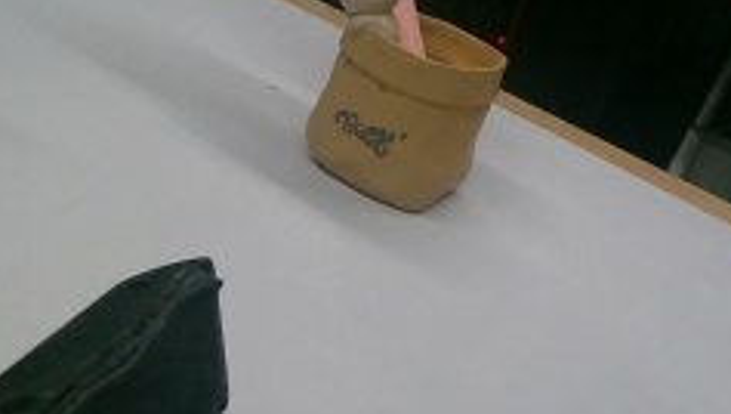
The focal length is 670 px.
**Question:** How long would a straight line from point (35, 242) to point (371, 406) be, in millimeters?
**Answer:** 133 mm

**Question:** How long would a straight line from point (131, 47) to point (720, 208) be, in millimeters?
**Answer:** 426 mm

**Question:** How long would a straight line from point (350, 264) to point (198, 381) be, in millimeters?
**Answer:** 203 mm

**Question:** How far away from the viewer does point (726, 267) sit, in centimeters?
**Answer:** 36.0 cm

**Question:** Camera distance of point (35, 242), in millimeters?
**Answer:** 255 mm

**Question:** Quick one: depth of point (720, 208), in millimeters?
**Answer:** 488 mm

